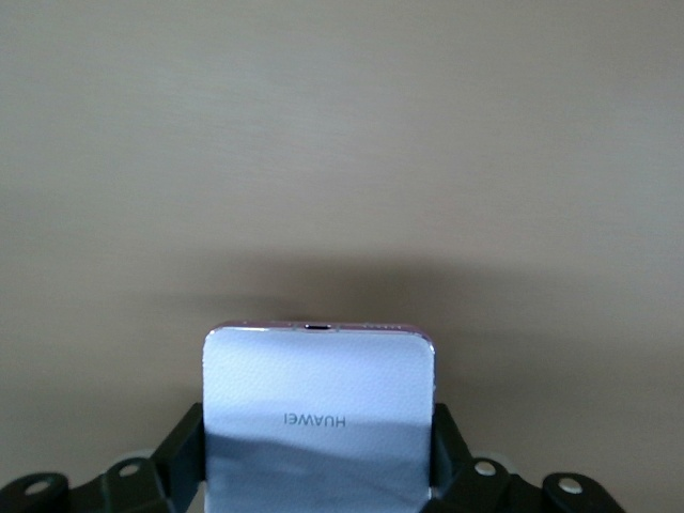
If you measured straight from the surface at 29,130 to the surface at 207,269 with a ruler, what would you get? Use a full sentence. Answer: The surface at 207,269 lies at a distance from the surface at 29,130 of about 9.7 centimeters.
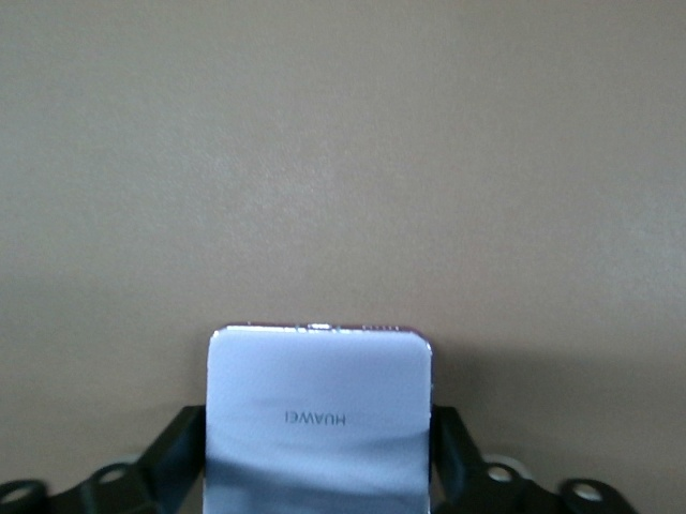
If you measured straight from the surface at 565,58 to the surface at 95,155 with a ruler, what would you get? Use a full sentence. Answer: The surface at 95,155 lies at a distance from the surface at 565,58 of about 18.1 centimeters.
